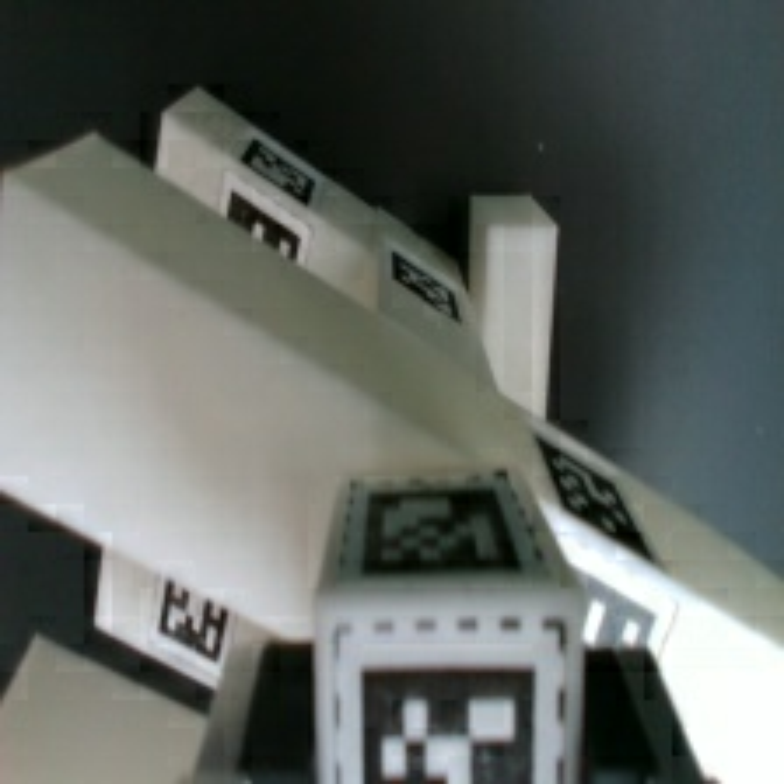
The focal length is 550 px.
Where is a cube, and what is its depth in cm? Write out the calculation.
Location: (449, 617)
Endpoints: (316, 626), (579, 626)
Span in the image = 579 − 316 = 263 px
Actual span ≈ 3.0 cm
Depth = focal length × actual span / span in the image = 550 × 3.0 / 263 = 6.3 cm
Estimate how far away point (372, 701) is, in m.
0.064
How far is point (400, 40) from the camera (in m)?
0.177
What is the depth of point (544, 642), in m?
0.064
